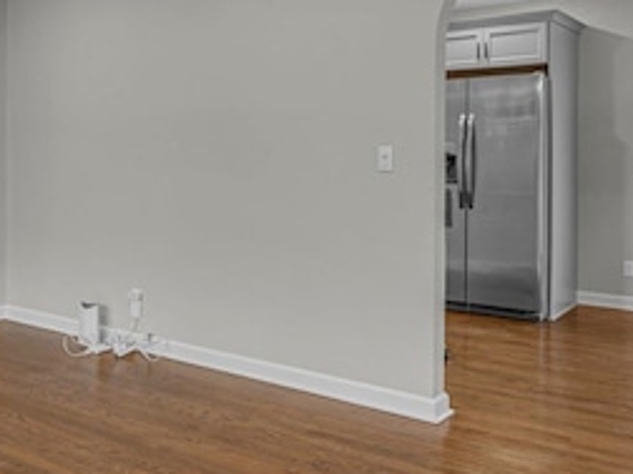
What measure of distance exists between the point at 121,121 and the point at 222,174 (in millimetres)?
909

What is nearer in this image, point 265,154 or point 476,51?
point 265,154

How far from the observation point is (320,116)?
397 cm

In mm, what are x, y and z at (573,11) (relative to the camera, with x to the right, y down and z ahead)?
(2106, -1907, 6618)

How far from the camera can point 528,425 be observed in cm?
373

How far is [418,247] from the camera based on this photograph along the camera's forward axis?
12.2 feet

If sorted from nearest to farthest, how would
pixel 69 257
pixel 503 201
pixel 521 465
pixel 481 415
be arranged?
pixel 521 465, pixel 481 415, pixel 69 257, pixel 503 201

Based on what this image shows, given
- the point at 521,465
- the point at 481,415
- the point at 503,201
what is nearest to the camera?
the point at 521,465

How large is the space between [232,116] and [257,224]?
0.64m

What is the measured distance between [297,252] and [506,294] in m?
2.59

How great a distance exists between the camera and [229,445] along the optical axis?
10.8 feet

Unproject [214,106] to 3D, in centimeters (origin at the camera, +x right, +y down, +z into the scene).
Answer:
(-61, -77, 436)

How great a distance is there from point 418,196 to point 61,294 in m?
2.76

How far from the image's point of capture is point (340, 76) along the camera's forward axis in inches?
153

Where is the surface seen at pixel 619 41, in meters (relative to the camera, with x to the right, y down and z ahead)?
(2.39, -1.60, 6.46)

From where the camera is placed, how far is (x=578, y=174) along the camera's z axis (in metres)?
6.71

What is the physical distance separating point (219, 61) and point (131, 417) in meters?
2.04

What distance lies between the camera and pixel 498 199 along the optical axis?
6.12m

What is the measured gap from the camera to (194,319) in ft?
14.8

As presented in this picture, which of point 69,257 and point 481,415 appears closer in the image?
point 481,415

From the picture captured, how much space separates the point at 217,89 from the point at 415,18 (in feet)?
4.16

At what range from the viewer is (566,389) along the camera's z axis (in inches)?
170

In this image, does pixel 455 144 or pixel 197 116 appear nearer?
pixel 197 116
